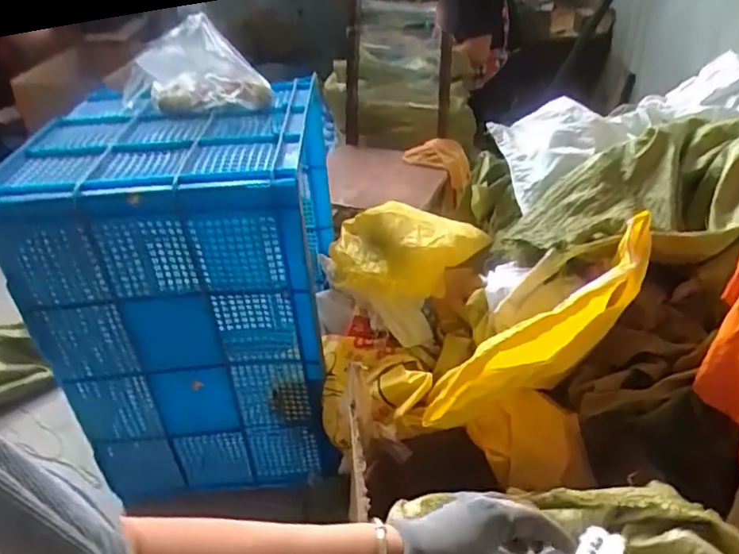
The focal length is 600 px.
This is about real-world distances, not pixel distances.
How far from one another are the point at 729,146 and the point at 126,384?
1253mm

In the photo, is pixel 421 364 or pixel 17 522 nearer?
pixel 17 522

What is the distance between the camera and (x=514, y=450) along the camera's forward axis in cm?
108.3

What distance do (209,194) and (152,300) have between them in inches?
8.74

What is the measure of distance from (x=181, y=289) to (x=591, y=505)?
0.707 meters

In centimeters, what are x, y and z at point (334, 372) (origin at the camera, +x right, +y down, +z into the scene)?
(-6.3, 17.6, 112.2)

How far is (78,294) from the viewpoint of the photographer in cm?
101.3

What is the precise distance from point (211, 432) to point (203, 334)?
236 millimetres

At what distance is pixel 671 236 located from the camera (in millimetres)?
1058

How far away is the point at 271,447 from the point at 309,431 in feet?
0.294

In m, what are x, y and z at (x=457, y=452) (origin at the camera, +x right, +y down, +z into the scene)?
(0.148, 0.295, 1.005)

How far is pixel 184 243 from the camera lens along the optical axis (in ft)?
3.160

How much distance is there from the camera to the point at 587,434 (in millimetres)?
1060

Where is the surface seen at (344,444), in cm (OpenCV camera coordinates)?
(-4.6, 31.2, 113.4)

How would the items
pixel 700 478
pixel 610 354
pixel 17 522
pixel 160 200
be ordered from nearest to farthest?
pixel 17 522 < pixel 160 200 < pixel 610 354 < pixel 700 478

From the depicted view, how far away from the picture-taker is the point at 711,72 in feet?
4.630

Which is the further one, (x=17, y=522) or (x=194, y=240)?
(x=194, y=240)

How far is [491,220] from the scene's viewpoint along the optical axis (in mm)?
1494

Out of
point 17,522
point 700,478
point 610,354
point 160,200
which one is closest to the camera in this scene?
point 17,522

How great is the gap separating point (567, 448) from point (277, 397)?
0.555 metres

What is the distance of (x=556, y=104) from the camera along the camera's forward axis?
4.502 feet

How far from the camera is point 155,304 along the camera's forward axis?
104.0 centimetres
